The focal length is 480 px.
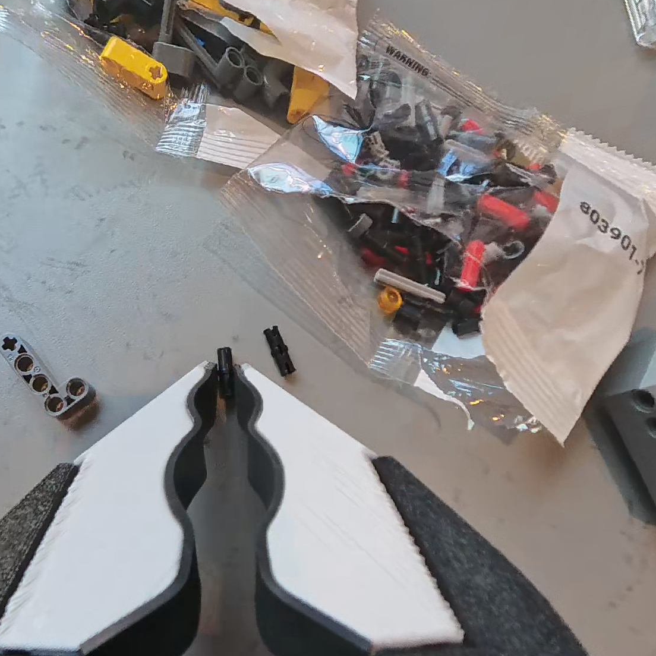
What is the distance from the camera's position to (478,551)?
7.8cm

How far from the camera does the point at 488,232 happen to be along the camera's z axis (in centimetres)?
17.4

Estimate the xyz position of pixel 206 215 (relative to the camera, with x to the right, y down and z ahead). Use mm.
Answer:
(-43, -37, 169)

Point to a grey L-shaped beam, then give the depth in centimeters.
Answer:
(45,383), 13.7 centimeters

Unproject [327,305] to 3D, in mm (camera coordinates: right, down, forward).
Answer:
(-2, -6, 166)

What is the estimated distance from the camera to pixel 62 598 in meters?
0.06

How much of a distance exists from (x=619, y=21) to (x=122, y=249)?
0.669 feet

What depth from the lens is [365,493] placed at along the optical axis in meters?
0.09

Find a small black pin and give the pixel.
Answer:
(224, 362)

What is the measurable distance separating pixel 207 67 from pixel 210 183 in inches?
1.56

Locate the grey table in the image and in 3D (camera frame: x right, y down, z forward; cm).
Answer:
(31, 231), at (-10.1, -3.3, 15.5)

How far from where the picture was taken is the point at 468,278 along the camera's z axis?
16.6 centimetres

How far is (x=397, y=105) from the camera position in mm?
185

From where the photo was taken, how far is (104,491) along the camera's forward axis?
78 mm

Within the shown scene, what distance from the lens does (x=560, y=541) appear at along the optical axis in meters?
0.15
